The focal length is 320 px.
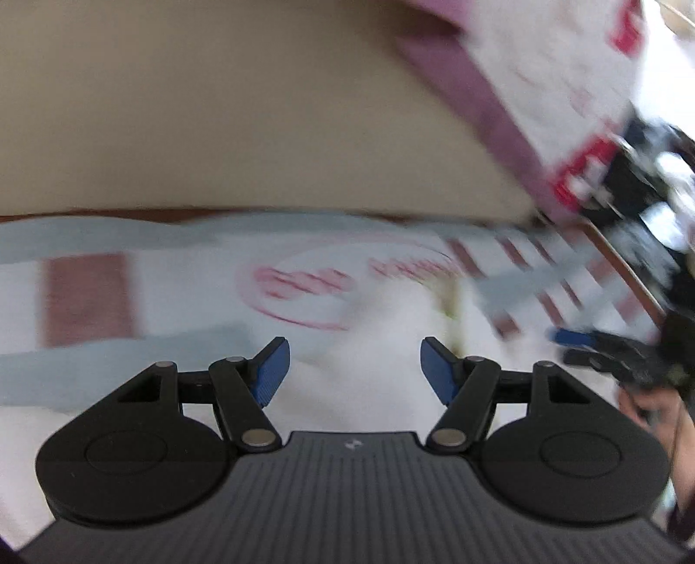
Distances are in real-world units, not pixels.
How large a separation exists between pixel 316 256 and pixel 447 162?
0.568 ft

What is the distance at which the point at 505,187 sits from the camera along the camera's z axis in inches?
16.47

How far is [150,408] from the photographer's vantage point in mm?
63

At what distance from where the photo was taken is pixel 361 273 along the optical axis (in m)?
0.309

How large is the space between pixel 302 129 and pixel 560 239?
0.833 meters

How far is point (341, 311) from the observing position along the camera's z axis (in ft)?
0.876

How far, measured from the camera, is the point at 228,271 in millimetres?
236

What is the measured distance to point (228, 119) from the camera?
0.186 meters

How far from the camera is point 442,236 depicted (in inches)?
17.51

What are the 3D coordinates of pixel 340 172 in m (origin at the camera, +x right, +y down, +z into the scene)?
(-0.010, -0.091, 0.277)

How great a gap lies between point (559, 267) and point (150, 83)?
2.839 ft

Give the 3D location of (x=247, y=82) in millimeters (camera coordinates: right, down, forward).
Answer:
(-65, -120, 169)

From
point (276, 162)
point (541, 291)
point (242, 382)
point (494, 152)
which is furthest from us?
point (541, 291)

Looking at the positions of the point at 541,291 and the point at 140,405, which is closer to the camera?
the point at 140,405

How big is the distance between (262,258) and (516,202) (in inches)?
16.49

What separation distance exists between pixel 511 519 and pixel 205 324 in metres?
0.206

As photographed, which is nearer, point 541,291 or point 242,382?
point 242,382

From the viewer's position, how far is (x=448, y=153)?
31.4 cm

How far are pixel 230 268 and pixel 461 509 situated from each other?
0.231 metres

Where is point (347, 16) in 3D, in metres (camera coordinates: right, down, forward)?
(-0.003, -0.159, 0.153)

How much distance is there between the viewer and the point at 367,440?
0.203ft

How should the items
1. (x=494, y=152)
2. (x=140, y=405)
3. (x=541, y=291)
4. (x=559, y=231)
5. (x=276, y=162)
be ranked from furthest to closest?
(x=559, y=231), (x=541, y=291), (x=494, y=152), (x=276, y=162), (x=140, y=405)

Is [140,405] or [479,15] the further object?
[479,15]
